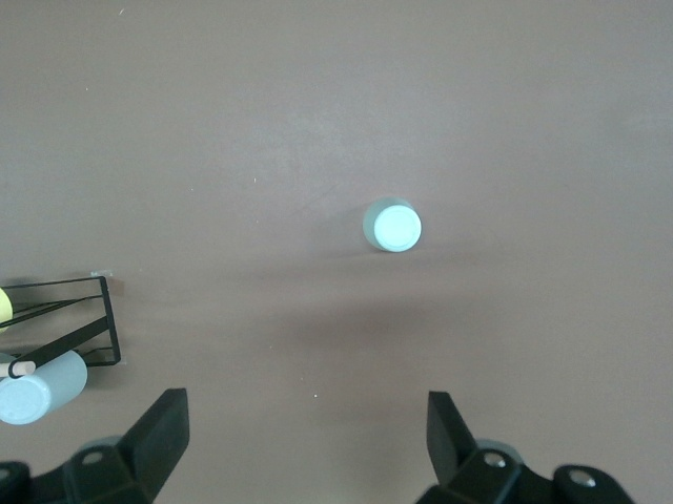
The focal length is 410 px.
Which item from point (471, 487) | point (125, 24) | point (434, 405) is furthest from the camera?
point (125, 24)

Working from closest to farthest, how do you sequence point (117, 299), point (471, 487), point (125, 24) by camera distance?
point (471, 487)
point (125, 24)
point (117, 299)

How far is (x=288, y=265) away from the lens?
57.7 cm

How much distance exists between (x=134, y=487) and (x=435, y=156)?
52.7cm

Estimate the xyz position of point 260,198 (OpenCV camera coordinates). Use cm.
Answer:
(-10.9, -7.6, 56.3)

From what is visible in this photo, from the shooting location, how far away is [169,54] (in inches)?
21.05

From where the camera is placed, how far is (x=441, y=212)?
22.25 inches

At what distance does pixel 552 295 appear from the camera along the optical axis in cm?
58.1

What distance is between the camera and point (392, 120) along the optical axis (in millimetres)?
547

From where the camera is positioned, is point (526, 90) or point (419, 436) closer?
point (526, 90)

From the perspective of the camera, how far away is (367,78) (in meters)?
0.54

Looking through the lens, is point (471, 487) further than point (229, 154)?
No

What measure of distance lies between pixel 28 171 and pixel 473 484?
2.215ft

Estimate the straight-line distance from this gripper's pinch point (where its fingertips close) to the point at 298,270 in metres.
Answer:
0.42

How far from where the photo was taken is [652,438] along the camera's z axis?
613 millimetres

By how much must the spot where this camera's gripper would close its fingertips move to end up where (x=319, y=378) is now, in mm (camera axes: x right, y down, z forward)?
(-19, 125, 438)

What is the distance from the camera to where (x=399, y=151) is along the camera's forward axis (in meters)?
0.55

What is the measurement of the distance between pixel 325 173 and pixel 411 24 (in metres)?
0.22

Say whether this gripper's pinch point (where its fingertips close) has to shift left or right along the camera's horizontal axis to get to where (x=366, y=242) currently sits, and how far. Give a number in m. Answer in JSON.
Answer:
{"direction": "right", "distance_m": 0.049}

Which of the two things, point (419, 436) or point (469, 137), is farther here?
point (419, 436)

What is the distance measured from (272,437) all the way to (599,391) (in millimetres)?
496

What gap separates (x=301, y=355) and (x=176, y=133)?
357mm

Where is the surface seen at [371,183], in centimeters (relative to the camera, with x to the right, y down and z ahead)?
(4.5, -9.7, 55.9)

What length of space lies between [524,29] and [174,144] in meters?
0.49

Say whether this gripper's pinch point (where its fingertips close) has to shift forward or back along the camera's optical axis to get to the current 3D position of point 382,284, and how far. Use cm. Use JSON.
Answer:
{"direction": "forward", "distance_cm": 41.7}

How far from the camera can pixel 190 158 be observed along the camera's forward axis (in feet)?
1.82

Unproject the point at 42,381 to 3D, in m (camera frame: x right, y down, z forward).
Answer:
(-0.336, 0.145, 0.456)
